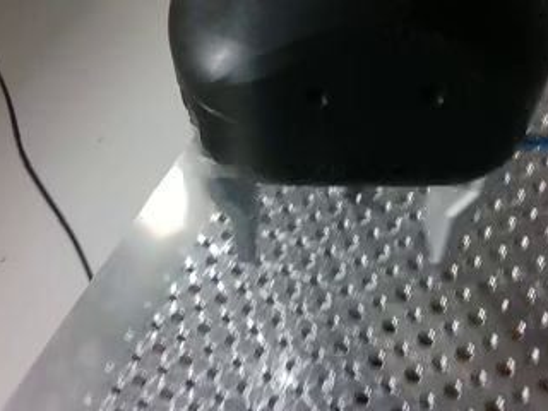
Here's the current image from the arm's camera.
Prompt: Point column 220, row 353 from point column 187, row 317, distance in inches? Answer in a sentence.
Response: The distance is about 1.3 inches.

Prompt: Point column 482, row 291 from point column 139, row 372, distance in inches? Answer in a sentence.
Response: The distance is about 7.8 inches.

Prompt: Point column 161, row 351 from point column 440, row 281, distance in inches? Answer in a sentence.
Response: The distance is about 6.5 inches.

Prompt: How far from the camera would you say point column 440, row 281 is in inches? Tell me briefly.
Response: About 11.2 inches.

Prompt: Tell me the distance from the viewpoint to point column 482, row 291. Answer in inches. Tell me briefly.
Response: Maybe 10.8 inches.

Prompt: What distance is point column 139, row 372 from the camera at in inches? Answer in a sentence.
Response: It's about 11.9 inches away.

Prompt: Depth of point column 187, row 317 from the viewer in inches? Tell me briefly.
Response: Depth: 12.4 inches.

